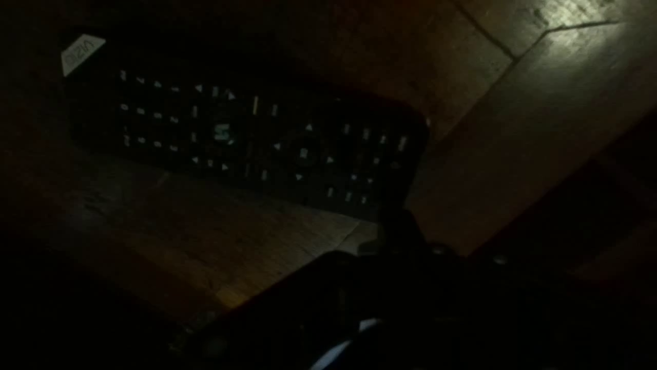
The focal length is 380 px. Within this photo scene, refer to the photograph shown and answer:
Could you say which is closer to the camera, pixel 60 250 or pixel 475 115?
pixel 475 115

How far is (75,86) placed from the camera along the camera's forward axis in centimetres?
16.5

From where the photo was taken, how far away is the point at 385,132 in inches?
6.38

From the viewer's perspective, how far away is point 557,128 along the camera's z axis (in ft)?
0.586

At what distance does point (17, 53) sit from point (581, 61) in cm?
26.7

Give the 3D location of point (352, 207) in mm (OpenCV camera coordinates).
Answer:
(11, 10, 182)

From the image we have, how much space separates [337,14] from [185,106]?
0.078 meters

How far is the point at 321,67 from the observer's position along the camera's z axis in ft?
0.577

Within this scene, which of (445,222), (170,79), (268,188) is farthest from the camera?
(445,222)

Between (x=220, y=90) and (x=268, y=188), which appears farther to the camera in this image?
(x=268, y=188)

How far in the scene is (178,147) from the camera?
0.575ft

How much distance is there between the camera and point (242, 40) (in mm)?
174

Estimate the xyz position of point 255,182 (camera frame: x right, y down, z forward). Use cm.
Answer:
(-3.6, -0.2, 18.1)

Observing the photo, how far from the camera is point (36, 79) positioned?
0.635ft

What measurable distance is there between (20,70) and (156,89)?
8.9 cm

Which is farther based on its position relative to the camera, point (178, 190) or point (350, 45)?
point (178, 190)

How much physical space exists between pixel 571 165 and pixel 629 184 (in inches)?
25.21

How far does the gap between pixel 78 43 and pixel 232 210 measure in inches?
4.25

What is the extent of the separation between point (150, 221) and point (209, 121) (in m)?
0.097

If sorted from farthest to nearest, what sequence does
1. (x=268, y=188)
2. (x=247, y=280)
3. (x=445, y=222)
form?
1. (x=247, y=280)
2. (x=445, y=222)
3. (x=268, y=188)

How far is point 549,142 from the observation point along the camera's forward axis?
0.597ft

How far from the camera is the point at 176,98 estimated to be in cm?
16.4

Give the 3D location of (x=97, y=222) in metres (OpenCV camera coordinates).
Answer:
(-0.145, 0.022, 0.234)
